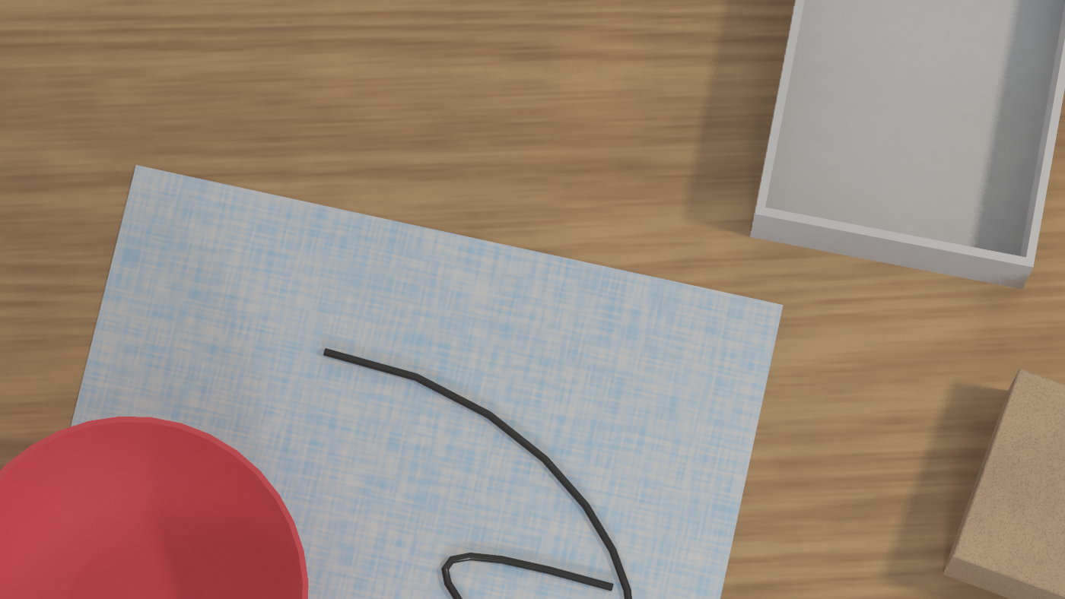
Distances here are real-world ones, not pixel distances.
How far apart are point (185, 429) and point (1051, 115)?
49.3 centimetres

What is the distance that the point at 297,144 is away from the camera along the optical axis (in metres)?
2.496

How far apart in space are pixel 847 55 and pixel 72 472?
48.1cm

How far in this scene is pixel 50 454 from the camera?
2.397 meters

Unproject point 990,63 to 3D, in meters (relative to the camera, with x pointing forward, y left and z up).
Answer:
(2.506, -0.251, 0.129)

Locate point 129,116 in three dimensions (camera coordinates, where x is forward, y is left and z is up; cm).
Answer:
(249.9, 22.0, 10.0)

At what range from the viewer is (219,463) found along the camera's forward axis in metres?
2.402

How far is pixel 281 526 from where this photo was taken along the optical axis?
239.1cm

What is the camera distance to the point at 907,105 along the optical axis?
8.204 ft

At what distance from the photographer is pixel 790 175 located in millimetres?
2491

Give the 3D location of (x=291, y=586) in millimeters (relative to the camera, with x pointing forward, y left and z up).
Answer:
(2391, 126, -150)

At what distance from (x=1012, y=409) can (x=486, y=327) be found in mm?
288

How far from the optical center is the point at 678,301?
8.126 feet

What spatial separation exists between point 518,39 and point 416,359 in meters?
0.189

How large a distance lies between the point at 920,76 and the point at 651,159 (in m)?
0.154

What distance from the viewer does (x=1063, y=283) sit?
2482mm

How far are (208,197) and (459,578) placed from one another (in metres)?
0.251

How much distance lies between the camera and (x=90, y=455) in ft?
7.912
